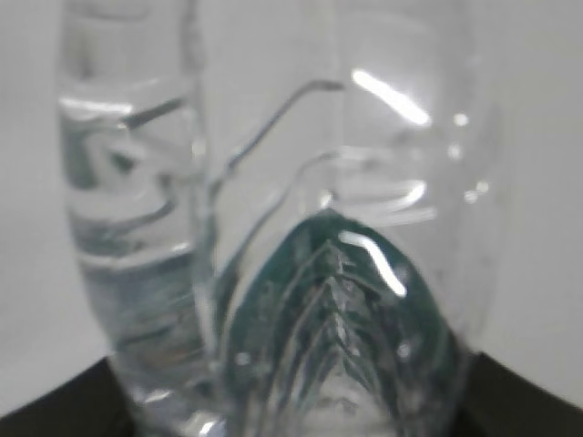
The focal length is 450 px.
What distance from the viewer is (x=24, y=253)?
0.22 meters

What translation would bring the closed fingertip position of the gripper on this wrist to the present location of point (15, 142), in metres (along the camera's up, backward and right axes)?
(0.054, -0.092, -0.130)

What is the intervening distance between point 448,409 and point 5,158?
216mm

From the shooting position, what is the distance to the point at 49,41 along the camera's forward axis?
22.8 cm

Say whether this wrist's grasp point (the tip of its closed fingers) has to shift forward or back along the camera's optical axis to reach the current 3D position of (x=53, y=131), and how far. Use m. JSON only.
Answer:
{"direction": "forward", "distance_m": 0.114}

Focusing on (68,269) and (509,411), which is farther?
(68,269)

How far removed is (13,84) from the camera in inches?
8.25

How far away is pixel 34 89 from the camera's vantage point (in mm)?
221

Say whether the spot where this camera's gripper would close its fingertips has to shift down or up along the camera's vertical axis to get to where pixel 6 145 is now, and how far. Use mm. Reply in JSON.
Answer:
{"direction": "up", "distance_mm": 52}

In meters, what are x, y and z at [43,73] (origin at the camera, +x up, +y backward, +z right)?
(0.064, -0.225, -0.125)

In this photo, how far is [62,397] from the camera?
0.222 ft

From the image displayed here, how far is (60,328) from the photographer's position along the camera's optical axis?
0.818ft

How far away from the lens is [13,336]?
21.8 cm

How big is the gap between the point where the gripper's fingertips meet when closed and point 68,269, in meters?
0.18

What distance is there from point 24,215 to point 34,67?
72 millimetres

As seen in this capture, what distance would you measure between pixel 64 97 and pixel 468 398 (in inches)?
9.49

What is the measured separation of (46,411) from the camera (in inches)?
2.50

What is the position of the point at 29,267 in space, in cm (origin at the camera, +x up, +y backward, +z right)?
(-3.3, -22.6, -13.2)

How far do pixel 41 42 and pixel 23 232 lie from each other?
0.310 ft

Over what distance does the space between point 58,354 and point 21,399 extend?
2.8 cm

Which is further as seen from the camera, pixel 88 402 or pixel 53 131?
pixel 53 131

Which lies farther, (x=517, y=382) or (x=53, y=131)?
(x=53, y=131)

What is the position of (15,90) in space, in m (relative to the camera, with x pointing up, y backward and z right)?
(0.052, -0.210, -0.130)

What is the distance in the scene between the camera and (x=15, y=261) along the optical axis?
218 mm

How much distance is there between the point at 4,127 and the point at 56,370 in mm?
134
